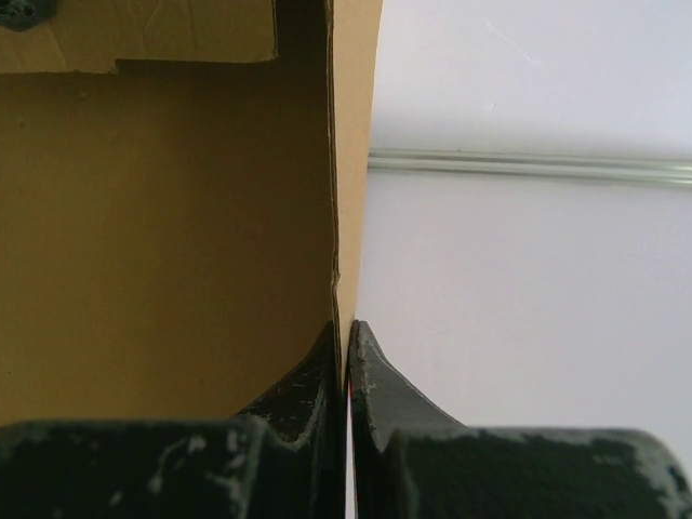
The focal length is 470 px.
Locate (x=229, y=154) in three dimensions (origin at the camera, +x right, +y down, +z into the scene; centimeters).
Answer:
(-3.9, -3.6, 16.0)

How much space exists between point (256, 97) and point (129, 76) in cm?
4.8

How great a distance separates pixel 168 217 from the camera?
0.164 m

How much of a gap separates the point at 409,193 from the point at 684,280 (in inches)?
16.18

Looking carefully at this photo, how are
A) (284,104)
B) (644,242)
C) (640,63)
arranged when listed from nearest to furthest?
(284,104), (640,63), (644,242)

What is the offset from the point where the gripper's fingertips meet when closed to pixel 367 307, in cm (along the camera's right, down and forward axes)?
(3.1, 5.0, 54.0)

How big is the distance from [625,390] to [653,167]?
1.133ft

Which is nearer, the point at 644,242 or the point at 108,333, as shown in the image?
the point at 108,333

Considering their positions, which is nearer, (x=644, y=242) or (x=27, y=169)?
(x=27, y=169)

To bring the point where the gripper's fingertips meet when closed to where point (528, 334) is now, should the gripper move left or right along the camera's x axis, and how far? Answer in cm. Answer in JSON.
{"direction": "right", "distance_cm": 24.6}

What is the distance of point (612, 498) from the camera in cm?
2.9

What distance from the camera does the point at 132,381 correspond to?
167mm

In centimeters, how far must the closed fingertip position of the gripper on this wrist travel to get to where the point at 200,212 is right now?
6.4

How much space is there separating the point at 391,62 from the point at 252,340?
22.43 inches

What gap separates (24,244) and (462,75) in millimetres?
590

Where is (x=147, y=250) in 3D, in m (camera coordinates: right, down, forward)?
(-0.069, -0.003, 0.164)

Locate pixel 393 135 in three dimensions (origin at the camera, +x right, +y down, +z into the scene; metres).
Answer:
(0.078, -0.203, 0.766)

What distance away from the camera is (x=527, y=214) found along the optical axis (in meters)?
0.707

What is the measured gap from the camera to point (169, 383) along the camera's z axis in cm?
16.4

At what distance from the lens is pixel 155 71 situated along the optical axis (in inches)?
6.43

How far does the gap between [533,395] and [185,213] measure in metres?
0.548

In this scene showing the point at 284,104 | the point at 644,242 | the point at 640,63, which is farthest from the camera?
the point at 644,242

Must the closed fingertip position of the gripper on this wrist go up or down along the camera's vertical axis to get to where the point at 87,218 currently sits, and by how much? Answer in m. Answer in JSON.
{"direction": "up", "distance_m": 0.036}

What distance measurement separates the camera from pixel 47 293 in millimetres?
169

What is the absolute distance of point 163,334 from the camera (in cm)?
16.4

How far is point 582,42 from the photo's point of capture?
1.808 feet

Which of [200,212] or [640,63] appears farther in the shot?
[640,63]
